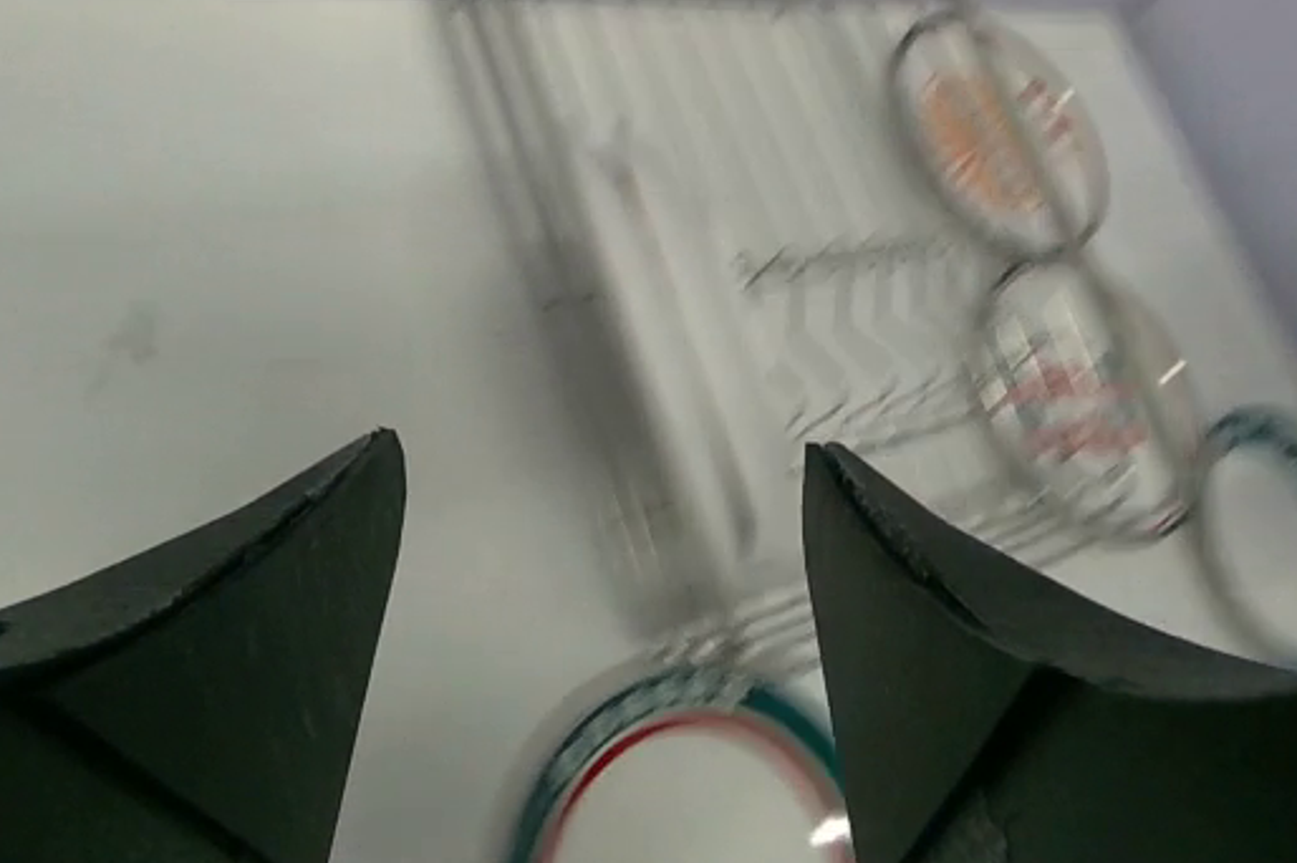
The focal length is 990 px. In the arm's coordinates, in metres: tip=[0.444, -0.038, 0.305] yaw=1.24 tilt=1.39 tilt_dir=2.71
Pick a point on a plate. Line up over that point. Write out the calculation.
Plate: pixel (680, 813)
Where the gripper would land: (280, 691)
Gap right in the picture ≈ 0.176 m
Gap up in the picture ≈ -0.038 m
Picture right, in the arm's axes = (cos(yaw), sin(yaw)) = (cos(1.24), sin(1.24)) = (0.325, 0.946)
Picture up, in the arm's axes = (-sin(yaw), cos(yaw)) = (-0.946, 0.325)
Move = gap right * picture right + gap up * picture up = 0.176 * (0.325, 0.946) + (-0.038) * (-0.946, 0.325) = (0.093, 0.154) m
Target = tip + move = (0.444, -0.038) + (0.093, 0.154) = (0.537, 0.116) m
Distance to move = sqrt(0.093^2 + 0.154^2) = 0.180 m
Lined up before moving (within 0.02 m)? 0.180 >= 0.02, so no
